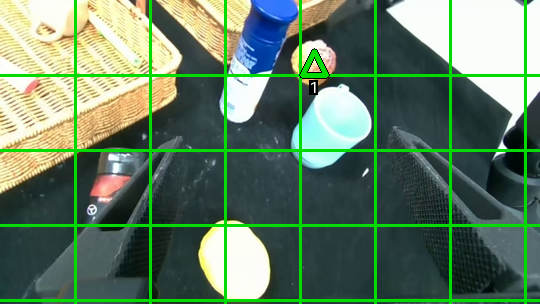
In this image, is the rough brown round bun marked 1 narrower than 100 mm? Yes.
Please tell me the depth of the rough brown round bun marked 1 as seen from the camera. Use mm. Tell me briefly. 453 mm or so.
